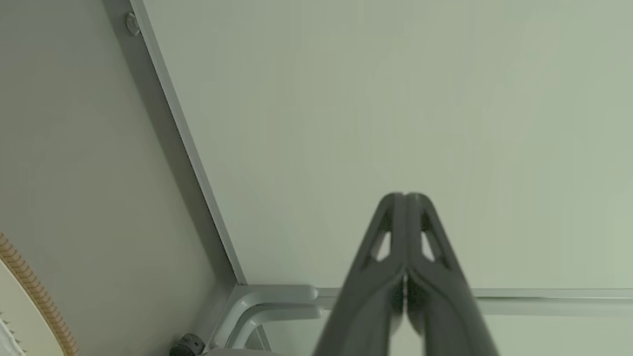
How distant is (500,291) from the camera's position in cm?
82.3

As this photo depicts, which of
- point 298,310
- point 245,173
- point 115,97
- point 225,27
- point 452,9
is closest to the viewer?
point 452,9

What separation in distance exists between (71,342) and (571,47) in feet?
2.295

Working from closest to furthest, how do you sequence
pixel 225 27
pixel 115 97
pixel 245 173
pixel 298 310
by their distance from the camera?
pixel 225 27 → pixel 115 97 → pixel 245 173 → pixel 298 310

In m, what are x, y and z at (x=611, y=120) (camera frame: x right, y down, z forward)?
(0.450, -0.090, 0.576)

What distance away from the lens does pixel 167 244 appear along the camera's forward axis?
872 mm

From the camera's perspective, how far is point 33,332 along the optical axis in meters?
0.459

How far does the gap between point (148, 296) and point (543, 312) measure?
0.760 metres

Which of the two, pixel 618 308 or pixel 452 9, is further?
pixel 618 308

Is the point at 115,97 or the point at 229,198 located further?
the point at 229,198

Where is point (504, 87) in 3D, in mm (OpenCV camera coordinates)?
(284, -139, 601)

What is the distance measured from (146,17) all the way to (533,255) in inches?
30.81

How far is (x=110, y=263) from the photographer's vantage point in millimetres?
732

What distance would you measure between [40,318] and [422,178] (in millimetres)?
552

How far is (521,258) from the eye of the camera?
0.762 meters

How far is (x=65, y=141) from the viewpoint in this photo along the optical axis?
660 millimetres

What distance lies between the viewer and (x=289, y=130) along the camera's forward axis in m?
0.750

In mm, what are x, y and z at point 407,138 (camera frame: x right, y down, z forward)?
(155, -68, 700)

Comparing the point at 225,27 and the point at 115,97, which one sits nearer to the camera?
the point at 225,27

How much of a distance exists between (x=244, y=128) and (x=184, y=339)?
0.445m

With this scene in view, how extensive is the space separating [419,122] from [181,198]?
515mm

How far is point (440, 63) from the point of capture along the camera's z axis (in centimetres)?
61.3

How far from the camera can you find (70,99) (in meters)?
0.666
